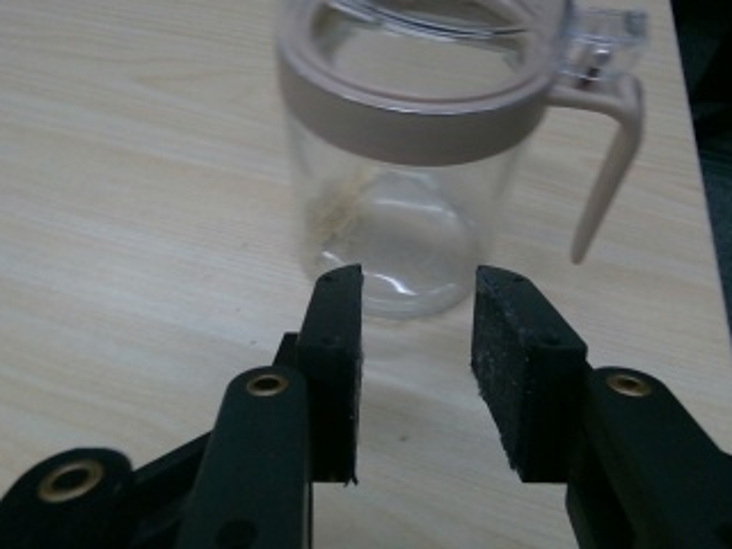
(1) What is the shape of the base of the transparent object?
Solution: The base of the transparent object is round.
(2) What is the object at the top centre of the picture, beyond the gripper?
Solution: It is a clear container with a lid and a handle.
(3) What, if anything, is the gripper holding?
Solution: Nothing; its jaws are empty.
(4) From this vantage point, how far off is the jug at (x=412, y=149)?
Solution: 12.3 centimeters.
